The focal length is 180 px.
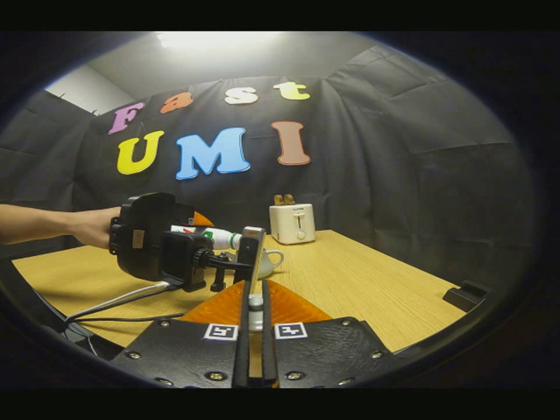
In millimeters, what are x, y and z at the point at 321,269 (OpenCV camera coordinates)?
(97, 142, 358)

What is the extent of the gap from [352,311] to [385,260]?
238 millimetres

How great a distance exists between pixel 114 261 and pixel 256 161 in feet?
2.417

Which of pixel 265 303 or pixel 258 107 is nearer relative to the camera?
pixel 265 303

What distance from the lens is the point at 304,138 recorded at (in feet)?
2.651

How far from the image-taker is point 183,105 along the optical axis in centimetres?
73.7

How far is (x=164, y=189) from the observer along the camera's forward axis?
73.1 cm

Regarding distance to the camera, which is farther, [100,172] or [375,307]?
[100,172]

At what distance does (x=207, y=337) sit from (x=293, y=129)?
0.921 m

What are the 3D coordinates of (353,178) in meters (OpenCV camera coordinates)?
(0.373, -0.181, 0.798)

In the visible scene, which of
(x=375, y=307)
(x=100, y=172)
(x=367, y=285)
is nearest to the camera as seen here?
(x=375, y=307)

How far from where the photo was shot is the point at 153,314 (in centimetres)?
15.7

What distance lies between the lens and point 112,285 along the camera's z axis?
0.639ft

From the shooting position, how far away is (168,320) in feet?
0.183

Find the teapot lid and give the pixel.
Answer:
(251,254)

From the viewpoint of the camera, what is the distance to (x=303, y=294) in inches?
10.04

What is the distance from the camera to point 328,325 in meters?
0.066

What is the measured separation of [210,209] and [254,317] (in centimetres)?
73.8
